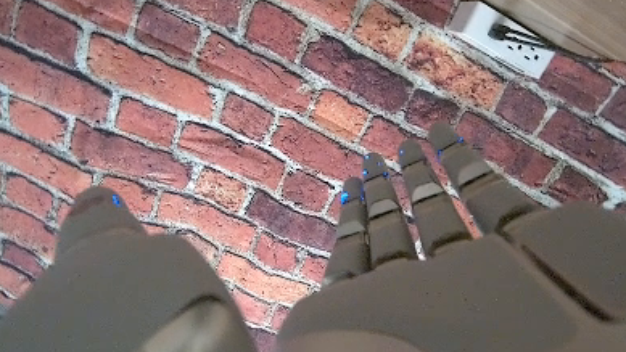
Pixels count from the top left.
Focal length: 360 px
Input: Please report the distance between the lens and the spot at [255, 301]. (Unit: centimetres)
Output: 72.6 cm
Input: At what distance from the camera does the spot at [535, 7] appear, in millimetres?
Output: 384 mm
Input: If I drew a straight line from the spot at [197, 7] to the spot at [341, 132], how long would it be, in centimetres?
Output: 27.6 cm
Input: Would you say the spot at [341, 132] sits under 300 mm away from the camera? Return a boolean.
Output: False
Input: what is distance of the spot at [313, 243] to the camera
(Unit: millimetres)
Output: 671 mm
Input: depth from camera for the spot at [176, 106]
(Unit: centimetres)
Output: 58.3 cm
